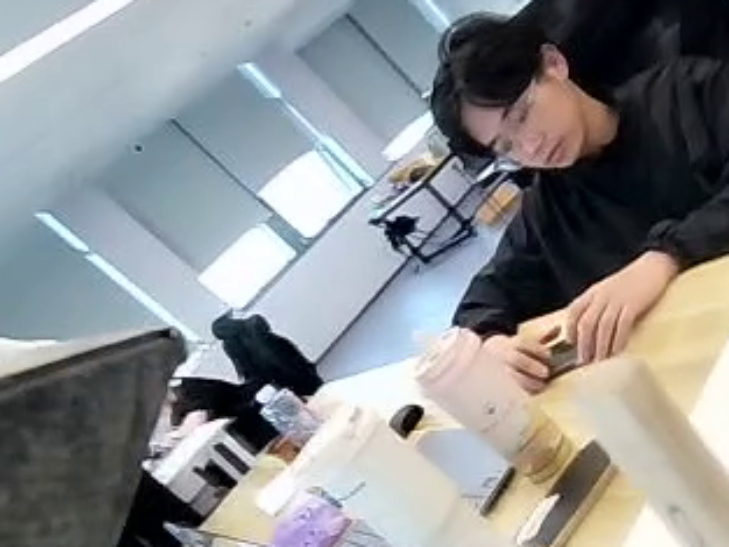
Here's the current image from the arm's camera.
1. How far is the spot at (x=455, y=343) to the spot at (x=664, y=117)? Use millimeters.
approximately 463 millimeters
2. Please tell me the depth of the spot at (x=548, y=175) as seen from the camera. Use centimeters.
approximately 100.3 centimeters
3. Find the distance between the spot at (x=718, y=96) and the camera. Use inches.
approximately 32.8 inches
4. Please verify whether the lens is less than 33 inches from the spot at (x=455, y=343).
yes
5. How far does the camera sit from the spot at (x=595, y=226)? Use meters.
approximately 0.949 meters
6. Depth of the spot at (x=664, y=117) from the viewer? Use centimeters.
approximately 86.6 centimeters
